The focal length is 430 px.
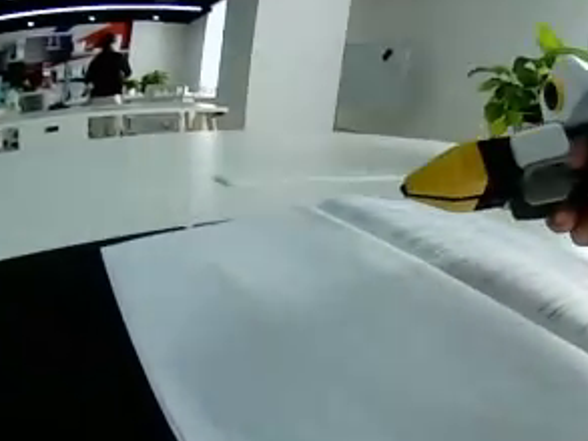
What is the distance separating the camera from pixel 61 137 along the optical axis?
79.33 inches

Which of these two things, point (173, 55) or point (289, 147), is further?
point (173, 55)

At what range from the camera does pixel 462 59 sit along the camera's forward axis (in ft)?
9.393

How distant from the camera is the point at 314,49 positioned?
292.3 cm

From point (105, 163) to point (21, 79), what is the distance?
4678mm

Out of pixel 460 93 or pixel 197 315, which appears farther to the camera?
pixel 460 93

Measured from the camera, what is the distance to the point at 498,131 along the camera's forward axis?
3.004 feet

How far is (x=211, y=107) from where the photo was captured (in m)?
2.616

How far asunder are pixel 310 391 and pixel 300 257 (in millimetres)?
131

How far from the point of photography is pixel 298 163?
0.673 m

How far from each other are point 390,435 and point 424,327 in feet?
0.252

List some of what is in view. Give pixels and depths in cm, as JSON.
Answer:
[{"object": "printed page", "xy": [508, 265], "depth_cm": 27.5}, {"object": "blank page", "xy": [348, 355], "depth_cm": 18.1}]

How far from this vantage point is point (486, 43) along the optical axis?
2677mm

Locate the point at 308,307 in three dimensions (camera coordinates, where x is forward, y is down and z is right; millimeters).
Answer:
(221, 46, 7)

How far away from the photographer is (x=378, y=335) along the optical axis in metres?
0.195

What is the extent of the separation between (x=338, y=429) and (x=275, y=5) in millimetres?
2993

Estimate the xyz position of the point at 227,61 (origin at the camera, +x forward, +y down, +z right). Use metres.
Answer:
(3.036, -1.217, -0.521)

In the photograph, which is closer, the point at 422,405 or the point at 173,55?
the point at 422,405
